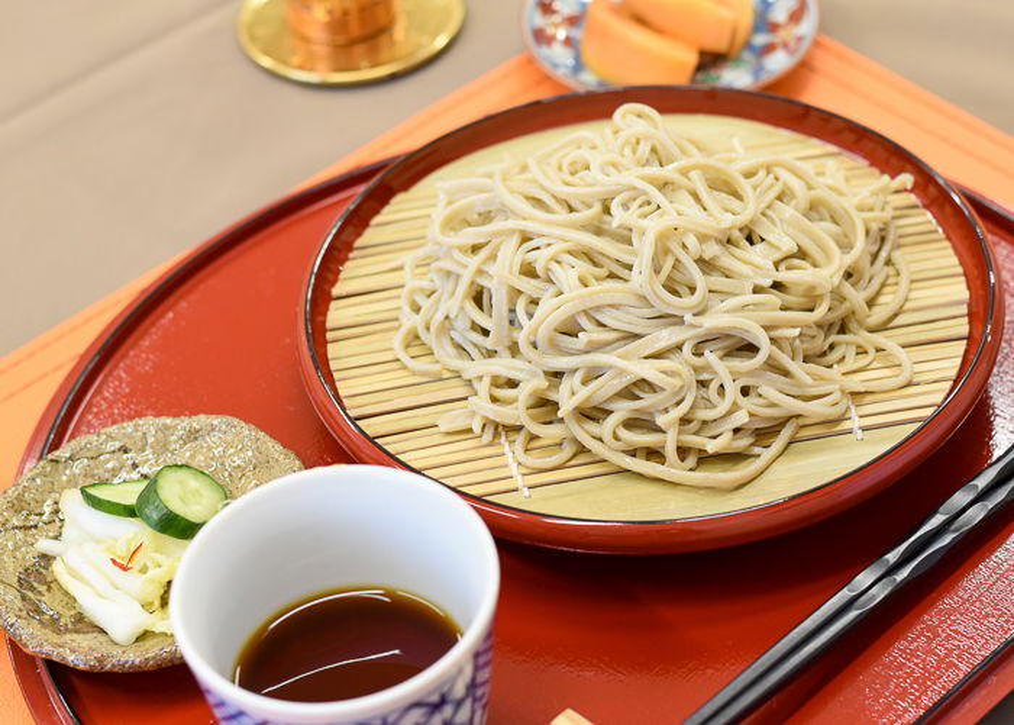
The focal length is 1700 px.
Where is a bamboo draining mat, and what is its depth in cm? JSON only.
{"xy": [584, 473], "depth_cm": 53.7}
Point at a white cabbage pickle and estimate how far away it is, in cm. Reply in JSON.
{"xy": [113, 569], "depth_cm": 50.4}
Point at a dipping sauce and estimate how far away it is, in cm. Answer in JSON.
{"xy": [344, 645], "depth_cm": 45.8}
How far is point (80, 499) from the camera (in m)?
0.526
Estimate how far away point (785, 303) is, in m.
0.565
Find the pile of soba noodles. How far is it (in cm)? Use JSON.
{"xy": [655, 300], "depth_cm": 55.3}
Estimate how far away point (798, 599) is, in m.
0.516
